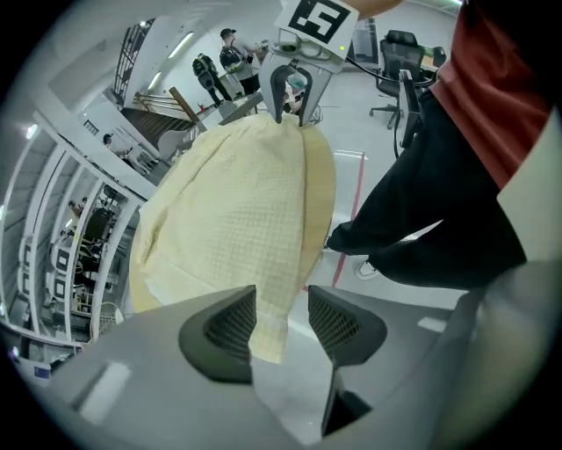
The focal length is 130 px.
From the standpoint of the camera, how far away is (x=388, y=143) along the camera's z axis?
1.035 m

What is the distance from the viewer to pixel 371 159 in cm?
103.0

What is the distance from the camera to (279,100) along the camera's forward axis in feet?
0.557

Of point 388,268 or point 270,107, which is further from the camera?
point 388,268

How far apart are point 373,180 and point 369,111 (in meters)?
1.350

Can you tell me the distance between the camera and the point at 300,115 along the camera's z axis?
0.180 meters

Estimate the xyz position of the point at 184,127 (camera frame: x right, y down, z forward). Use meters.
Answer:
(-2.758, -2.735, 2.832)

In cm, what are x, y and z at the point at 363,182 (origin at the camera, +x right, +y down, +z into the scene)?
(70.2, -32.5, 97.1)

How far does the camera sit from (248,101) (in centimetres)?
74.5

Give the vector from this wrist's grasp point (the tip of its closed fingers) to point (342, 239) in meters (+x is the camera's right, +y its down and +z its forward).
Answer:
(0.309, 0.039, 0.514)

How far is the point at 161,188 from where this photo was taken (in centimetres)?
34.3

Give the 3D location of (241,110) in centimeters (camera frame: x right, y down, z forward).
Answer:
(-26.4, -76.8, 73.4)

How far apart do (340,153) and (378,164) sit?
1.238 feet

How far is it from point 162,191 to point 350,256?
1.021 m

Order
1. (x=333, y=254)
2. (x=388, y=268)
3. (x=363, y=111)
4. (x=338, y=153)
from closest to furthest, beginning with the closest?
(x=388, y=268) → (x=333, y=254) → (x=338, y=153) → (x=363, y=111)

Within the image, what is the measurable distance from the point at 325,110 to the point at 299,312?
2.431 m

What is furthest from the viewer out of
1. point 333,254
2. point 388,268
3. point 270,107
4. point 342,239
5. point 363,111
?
point 363,111

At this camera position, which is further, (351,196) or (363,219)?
(351,196)

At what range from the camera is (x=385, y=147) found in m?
1.030

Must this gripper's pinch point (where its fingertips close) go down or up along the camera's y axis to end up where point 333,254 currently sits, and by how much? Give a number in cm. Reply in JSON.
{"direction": "down", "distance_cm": 17.4}

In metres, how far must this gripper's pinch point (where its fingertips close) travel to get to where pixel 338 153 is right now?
1.405

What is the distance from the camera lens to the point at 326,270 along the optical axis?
824 millimetres

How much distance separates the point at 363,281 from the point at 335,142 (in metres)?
1.327

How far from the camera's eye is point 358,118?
1309mm

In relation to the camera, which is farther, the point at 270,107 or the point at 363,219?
the point at 363,219

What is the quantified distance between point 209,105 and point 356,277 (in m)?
6.095

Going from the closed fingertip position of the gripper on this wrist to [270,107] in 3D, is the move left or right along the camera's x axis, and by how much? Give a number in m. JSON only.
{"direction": "left", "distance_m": 0.025}
